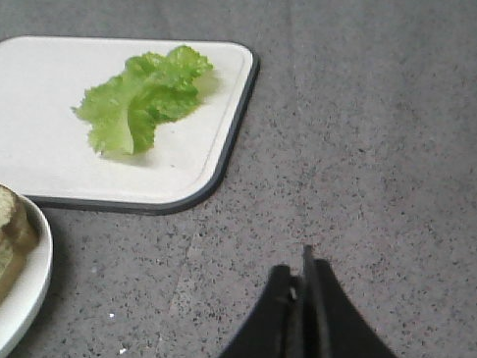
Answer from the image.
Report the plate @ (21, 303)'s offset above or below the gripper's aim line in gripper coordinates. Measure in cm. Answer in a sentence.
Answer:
The up/down offset of the plate @ (21, 303) from the tool axis, in the tool frame, is 12.4 cm down.
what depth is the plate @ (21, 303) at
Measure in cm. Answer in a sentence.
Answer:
From the lens, the plate @ (21, 303) is about 32.0 cm away.
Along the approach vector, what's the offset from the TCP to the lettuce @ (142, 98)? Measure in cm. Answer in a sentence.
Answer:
The lettuce @ (142, 98) lies ahead of the gripper tips, along the gripper axis, by 34.4 cm.
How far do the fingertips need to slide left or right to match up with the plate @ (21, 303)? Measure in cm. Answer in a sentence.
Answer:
The left/right gap between the gripper fingers and the plate @ (21, 303) measures 18.2 cm left.
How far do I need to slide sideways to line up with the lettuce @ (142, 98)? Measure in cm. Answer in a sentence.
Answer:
Relative to the jaws, the side-to-side position of the lettuce @ (142, 98) is 14.4 cm left.
